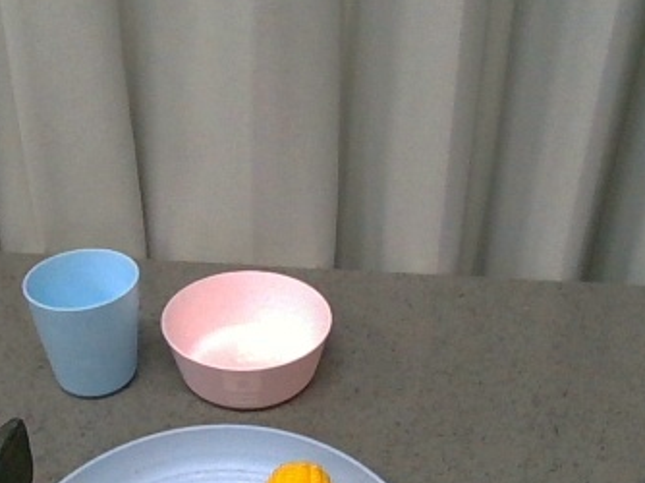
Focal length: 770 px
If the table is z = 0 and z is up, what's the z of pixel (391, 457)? approx. 0 centimeters
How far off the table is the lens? approx. 35 centimeters
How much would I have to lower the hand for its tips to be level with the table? approx. 28 centimeters
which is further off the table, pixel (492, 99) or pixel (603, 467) pixel (492, 99)
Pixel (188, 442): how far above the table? approx. 3 centimeters
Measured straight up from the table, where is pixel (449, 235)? approx. 3 centimeters
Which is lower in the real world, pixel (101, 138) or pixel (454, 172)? pixel (454, 172)
